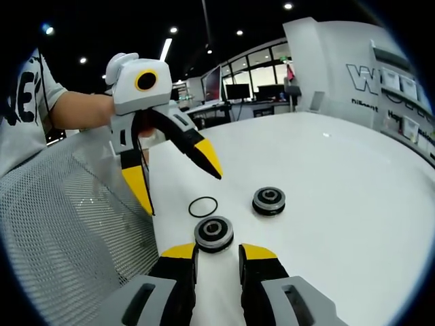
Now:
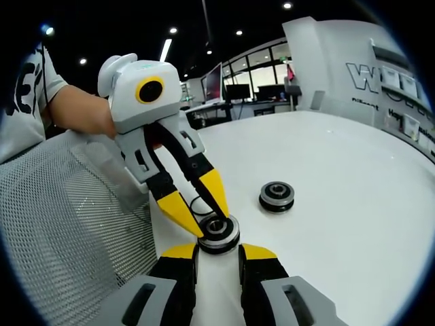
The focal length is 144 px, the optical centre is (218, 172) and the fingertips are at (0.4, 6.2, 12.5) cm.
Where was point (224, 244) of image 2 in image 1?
[219, 245]
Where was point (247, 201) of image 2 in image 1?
[241, 205]
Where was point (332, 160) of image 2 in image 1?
[326, 164]
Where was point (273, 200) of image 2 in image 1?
[265, 204]
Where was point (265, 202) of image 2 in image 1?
[257, 207]
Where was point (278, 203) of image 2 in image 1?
[269, 207]
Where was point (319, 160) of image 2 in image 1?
[314, 164]
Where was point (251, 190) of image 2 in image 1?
[246, 194]
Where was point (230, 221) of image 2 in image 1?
[224, 224]
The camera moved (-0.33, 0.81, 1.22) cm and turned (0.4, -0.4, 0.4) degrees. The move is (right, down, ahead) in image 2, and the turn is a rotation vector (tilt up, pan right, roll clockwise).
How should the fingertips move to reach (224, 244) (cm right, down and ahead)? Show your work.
In image 1: (219, 245)
Lens distortion: small
Without the rotation = (219, 245) rotated by (-0.4, 0.4, -0.4) degrees = (221, 246)
Disparity in x = 221 − 224 = -3 px, too small to triangulate
Depth by eye ≈ 11.3 cm
Right of the camera ≈ 0.5 cm
Down from the camera ≈ 6.2 cm
Offset = (right, down, depth) − fingertips = (0.5, 6.2, 11.3) − (0.4, 6.2, 12.5) = (0.1, 0.0, -1.2) cm
Between the fingers? yes
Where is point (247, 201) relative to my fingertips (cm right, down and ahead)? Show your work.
In image 1: (241, 205)
Lens distortion: small
Without the rotation = (241, 205) rotated by (-0.4, 0.4, -0.4) degrees = (242, 206)
Disparity in x = 242 − 247 = -5 px, too small to triangulate
Depth by eye ≈ 18.1 cm
Right of the camera = (x − centre x) × depth / focal length = (247 − 218) × 18.1 / 144 = 3.6 cm
Down from the camera = (y − centre y) × depth / focal length = (201 − 172) × 18.1 / 144 = 3.6 cm
Offset = (right, down, depth) − fingertips = (3.6, 3.6, 18.1) − (0.4, 6.2, 12.5) = (3.2, -2.6, 5.6) cm
Between the fingers? no
